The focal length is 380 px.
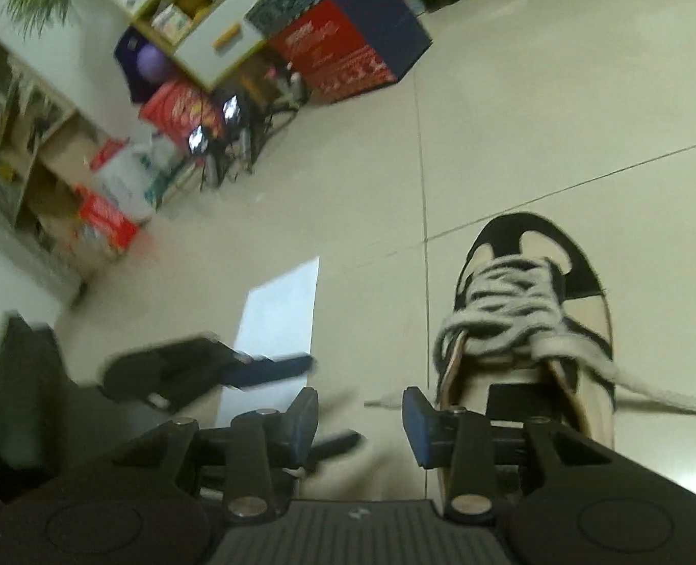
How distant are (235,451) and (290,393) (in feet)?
0.950

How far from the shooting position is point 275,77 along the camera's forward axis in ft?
3.616

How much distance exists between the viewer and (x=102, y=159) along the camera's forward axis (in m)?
1.398

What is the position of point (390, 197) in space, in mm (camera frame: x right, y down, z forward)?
(50, -101, 440)

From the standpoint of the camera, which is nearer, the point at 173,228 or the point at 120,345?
the point at 120,345

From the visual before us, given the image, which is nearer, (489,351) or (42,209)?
(489,351)

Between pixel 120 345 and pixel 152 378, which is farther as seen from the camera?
pixel 120 345

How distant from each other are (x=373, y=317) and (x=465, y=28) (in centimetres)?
68.6

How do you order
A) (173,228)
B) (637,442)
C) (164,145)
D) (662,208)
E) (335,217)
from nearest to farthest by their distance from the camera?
(637,442), (662,208), (335,217), (173,228), (164,145)

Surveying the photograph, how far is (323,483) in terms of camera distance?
0.273m

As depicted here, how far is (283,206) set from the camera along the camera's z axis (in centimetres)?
61.9

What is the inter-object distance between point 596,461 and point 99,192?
1.903 meters

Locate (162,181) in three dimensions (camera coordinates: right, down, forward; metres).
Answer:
(-0.887, -0.491, 1.614)

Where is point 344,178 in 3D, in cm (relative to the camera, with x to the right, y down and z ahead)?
(-0.5, -15.2, 53.9)

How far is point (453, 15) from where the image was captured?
75.1 cm

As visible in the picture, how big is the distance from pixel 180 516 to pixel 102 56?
1.869 metres

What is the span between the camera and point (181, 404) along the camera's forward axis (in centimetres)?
19.0

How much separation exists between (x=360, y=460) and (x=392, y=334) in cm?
11.0

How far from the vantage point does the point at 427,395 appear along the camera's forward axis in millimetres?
263

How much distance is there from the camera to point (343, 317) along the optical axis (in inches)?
14.65

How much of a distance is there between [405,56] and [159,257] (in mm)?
822

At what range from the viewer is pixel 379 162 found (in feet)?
1.666

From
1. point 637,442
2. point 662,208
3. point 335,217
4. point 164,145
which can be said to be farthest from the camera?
point 164,145
